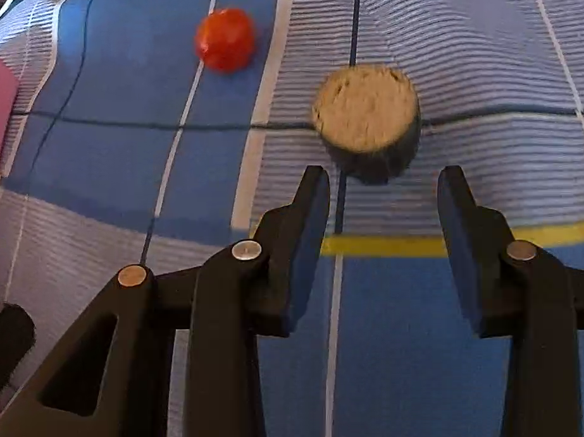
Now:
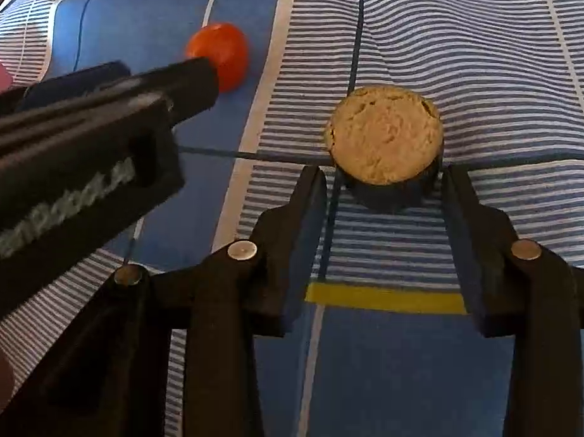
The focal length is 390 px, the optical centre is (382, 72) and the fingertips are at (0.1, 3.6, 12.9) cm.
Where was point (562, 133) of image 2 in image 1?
[545, 91]
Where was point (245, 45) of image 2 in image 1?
[251, 28]
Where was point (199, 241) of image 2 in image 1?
[219, 210]
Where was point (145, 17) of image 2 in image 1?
[149, 10]
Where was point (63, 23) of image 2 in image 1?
[68, 22]
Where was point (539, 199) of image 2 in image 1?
[526, 148]
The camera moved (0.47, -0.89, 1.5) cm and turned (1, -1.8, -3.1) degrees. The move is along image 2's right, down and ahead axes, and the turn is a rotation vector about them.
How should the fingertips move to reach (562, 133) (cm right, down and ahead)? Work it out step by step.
Match in image 1: (545, 91)
Lens distortion: too large to triangulate
Estimated depth ≈ 12.8 cm
Right of the camera ≈ 6.5 cm
Down from the camera ≈ 2.2 cm
From the fingertips = (right, down, depth) − fingertips = (6.5, 2.2, 12.8) − (0.1, 3.6, 12.9) = (6.4, -1.4, -0.1) cm
Between the fingers? no
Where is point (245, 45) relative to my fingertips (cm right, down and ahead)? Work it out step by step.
Match in image 1: (251, 28)
Lens distortion: small
Without the rotation = (251, 28) rotated by (-1, 1.8, 3.1) degrees = (267, 29)
Shift in x = 267 − 245 = 22 px
Pixels from centre = 267 − 382 = -115 px
Depth = (focal length × move right − pixels from centre × move ahead) / shift = (390 × 0.47 − (-115) × 1.5) / 22 = (183.3 − (-172.5)) / 22 = 355.8 / 22 = 16.2 cm
Right of the camera ≈ -6.0 cm
Down from the camera ≈ -1.2 cm
From the fingertips = (right, down, depth) − fingertips = (-6.0, -1.2, 16.2) − (0.1, 3.6, 12.9) = (-6.1, -4.8, 3.3) cm
Between the fingers? no
